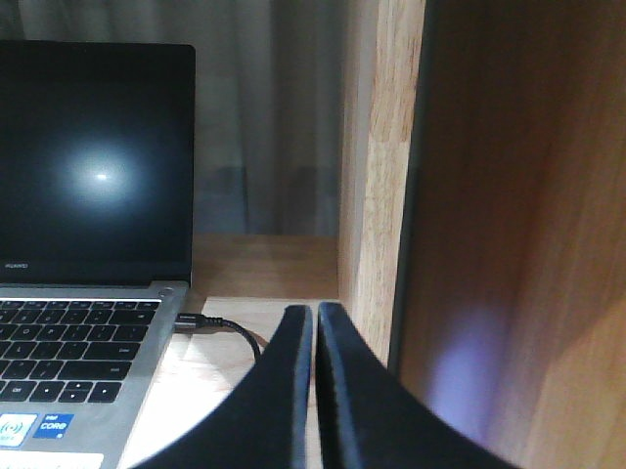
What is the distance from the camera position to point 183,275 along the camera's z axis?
1.504 feet

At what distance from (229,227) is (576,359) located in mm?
421

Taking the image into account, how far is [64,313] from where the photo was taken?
41.1 cm

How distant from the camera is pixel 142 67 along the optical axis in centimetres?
45.2

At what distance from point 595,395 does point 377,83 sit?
21.9 centimetres

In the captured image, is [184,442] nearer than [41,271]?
Yes

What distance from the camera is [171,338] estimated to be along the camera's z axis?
1.328 feet

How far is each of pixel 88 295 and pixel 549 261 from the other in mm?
385

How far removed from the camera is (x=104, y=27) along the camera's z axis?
0.546 metres

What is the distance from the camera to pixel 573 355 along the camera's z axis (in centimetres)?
32.0

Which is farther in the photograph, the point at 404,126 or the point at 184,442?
the point at 404,126

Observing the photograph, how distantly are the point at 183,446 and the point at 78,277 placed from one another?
1.465 ft

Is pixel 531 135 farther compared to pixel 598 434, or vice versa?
pixel 531 135

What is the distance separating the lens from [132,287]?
446 mm

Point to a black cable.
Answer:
[226, 325]

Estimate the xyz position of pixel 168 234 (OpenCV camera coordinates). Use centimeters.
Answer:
(-13.6, 1.5, 45.9)

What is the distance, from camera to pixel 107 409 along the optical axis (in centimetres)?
31.9

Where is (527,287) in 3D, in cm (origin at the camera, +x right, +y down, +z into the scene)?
(17.7, 5.8, 40.3)
